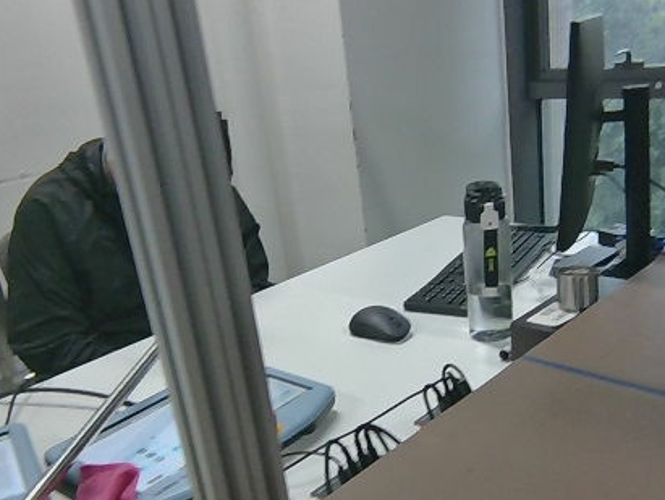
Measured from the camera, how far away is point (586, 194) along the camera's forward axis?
1.137m

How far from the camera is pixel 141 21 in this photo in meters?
0.411

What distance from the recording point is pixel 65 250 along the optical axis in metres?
1.452

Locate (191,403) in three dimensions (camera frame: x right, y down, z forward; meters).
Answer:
(-0.089, 0.097, 0.479)

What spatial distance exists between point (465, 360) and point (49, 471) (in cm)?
55.2

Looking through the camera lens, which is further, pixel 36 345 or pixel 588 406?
pixel 36 345

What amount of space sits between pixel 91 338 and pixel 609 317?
3.235 ft

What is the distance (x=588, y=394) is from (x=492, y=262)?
0.367 m

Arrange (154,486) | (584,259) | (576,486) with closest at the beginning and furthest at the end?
(576,486), (154,486), (584,259)

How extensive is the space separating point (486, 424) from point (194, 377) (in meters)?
0.330

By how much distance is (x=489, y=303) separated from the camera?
1088 mm

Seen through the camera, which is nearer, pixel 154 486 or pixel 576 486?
pixel 576 486

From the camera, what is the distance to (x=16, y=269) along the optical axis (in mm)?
1459

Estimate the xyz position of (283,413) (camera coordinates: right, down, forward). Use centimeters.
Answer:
(-5.9, 19.7, 90.4)

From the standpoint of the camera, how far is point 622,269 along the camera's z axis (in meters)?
1.232

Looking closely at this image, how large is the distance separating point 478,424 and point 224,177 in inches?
14.70

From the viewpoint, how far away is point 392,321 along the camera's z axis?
3.834ft

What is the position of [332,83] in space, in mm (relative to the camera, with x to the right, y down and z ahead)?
(3, -527, 2446)

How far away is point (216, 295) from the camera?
0.475 m

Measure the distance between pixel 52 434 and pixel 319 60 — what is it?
170.9 centimetres

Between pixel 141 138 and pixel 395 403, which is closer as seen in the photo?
pixel 141 138

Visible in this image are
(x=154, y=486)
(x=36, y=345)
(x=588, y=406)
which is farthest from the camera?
(x=36, y=345)

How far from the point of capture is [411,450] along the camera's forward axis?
669 mm
